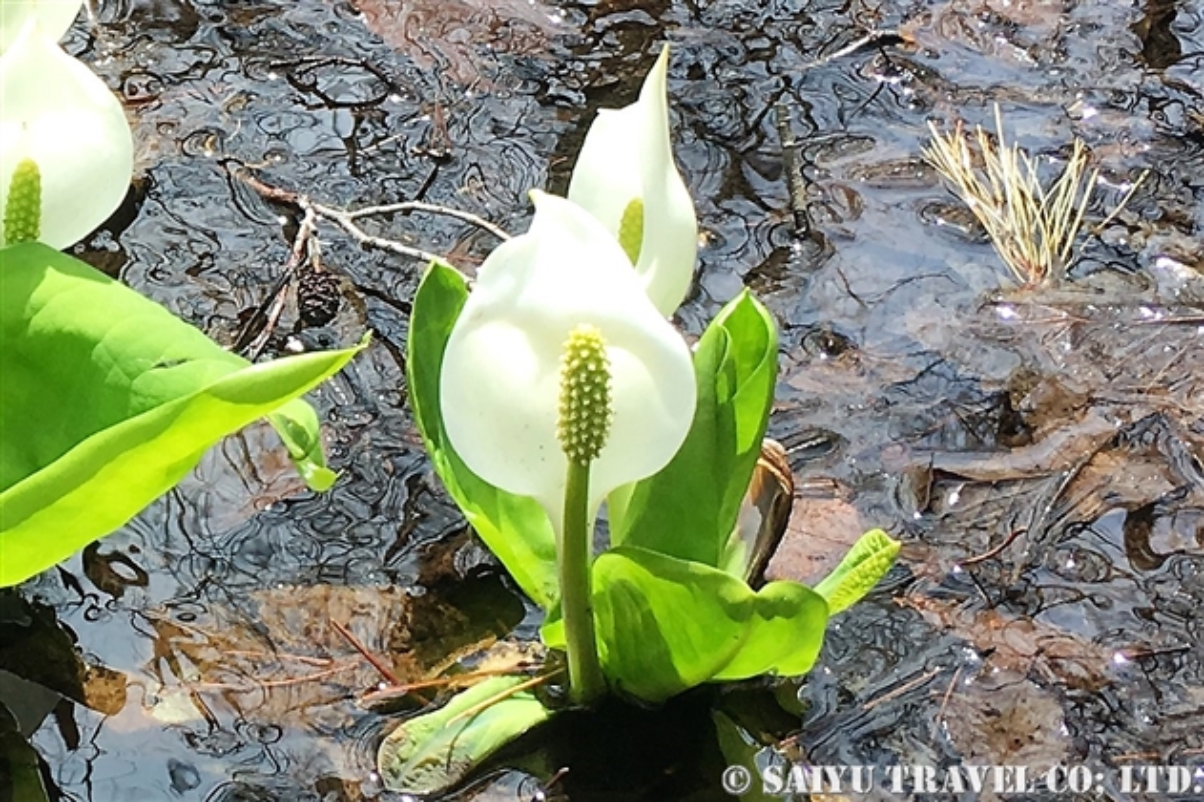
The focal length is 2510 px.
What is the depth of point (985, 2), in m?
1.313
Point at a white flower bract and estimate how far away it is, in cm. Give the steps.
Position in the image: (531, 359)
Edge pixels: (550, 195), (558, 527)
Apparent span = √((558 − 550)² + (527 − 195)²) = 332 px
Real span ≈ 9.8 cm
Depth = focal length × real span ÷ apparent span = 2510 × 9.8 ÷ 332 = 74.1 cm
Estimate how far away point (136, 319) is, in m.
0.783
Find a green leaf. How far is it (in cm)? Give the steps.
Position in the image: (464, 485)
Edge pixels: (418, 287), (544, 608)
Apparent span = √((544 − 418)² + (608 − 287)²) = 345 px
Real span ≈ 11.7 cm
Depth = focal length × real span ÷ apparent span = 2510 × 11.7 ÷ 345 = 85.1 cm
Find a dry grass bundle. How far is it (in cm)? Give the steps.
Position in the image: (1019, 197)
Edge pixels: (928, 125), (1073, 243)
Apparent span = √((1073 − 928)² + (243 − 125)²) = 187 px
Real span ≈ 8.2 cm
Depth = focal length × real span ÷ apparent span = 2510 × 8.2 ÷ 187 = 110.1 cm
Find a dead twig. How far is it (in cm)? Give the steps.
Position in the image: (367, 212)
Edge pixels: (231, 170), (506, 239)
Apparent span = √((506 − 231)² + (239 − 170)²) = 284 px
Real span ≈ 12.3 cm
Depth = focal length × real span ÷ apparent span = 2510 × 12.3 ÷ 284 = 108.7 cm
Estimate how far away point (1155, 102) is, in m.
1.208
